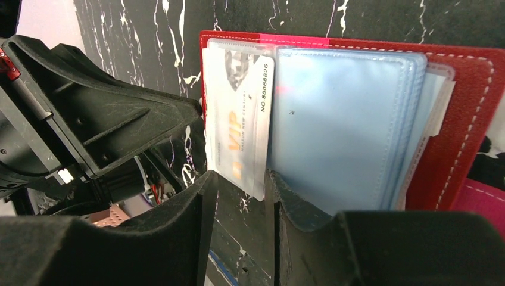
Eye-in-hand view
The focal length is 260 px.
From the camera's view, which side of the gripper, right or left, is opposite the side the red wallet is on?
Left.

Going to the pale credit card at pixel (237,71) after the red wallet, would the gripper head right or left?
Left.

